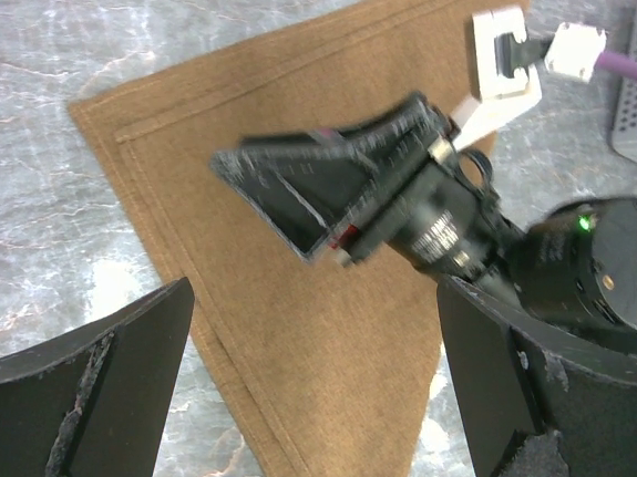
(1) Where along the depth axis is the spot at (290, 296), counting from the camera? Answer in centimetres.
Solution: I'd estimate 36.1 centimetres.
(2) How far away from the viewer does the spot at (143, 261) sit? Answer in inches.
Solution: Its depth is about 12.8 inches.
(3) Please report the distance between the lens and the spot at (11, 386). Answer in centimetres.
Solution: Approximately 6.4 centimetres.
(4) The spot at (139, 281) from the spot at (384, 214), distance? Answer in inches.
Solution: Roughly 7.9 inches.
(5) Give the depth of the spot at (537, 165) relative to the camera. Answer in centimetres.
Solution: It's 45.2 centimetres away.
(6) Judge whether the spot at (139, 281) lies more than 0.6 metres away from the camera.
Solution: no
